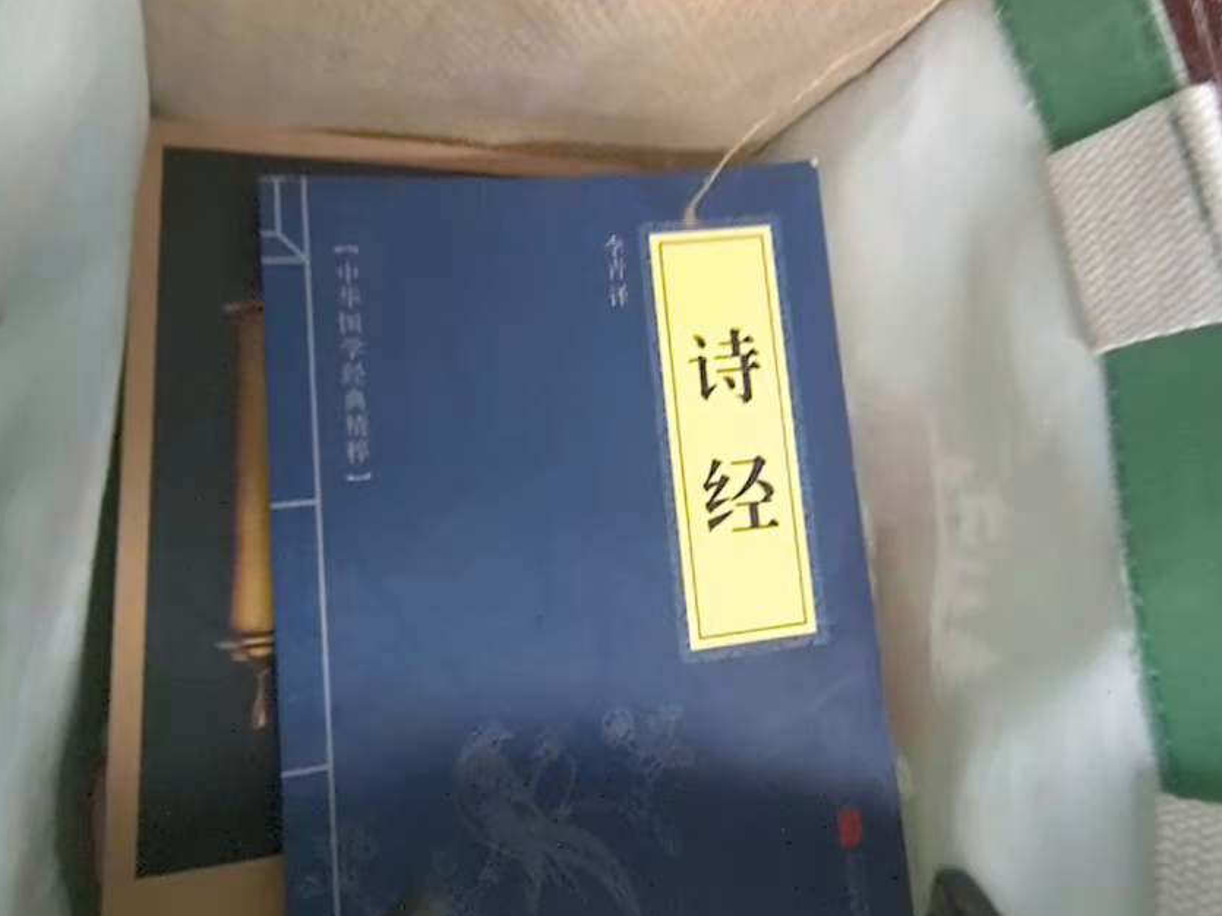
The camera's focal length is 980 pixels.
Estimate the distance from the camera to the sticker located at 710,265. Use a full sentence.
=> Measured from the camera, the sticker located at 710,265 is 237mm away.
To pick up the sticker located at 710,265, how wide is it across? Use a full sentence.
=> The real width of the sticker located at 710,265 is roughly 31mm.
